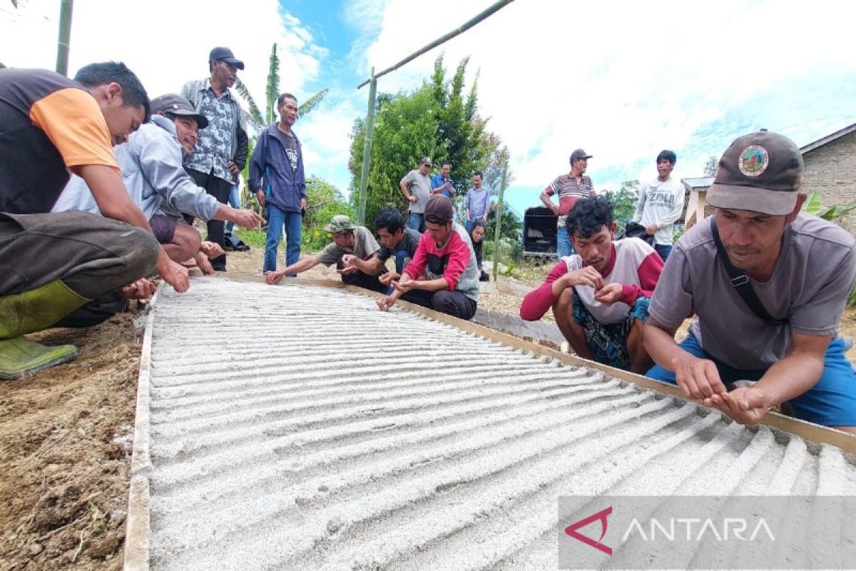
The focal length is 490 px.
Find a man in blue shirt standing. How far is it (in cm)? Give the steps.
Pixel: (279, 183)
Endpoints: (279, 95), (292, 275)
Size in the image = √((292 − 279)² + (275 − 95)²) = 180 px
True size ≈ 159.5 cm
Distance from the camera = focal length × true size / size in the image = 490 × 159.5 / 180 = 434.2 cm
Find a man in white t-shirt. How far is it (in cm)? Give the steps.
Pixel: (599, 288)
Endpoints: (590, 198), (608, 364)
Size in the image = √((608 − 590)² + (364 − 198)²) = 167 px
True size ≈ 96.6 cm
Distance from the camera = focal length × true size / size in the image = 490 × 96.6 / 167 = 283.4 cm
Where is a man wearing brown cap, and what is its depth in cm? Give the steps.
Pixel: (217, 136)
Endpoints: (217, 270), (219, 47)
Size in the image = √((219 − 217)² + (270 − 47)²) = 223 px
True size ≈ 176.5 cm
Distance from the camera = focal length × true size / size in the image = 490 × 176.5 / 223 = 387.8 cm
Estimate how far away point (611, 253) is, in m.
2.880
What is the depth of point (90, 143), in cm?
208.2
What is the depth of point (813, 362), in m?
1.933
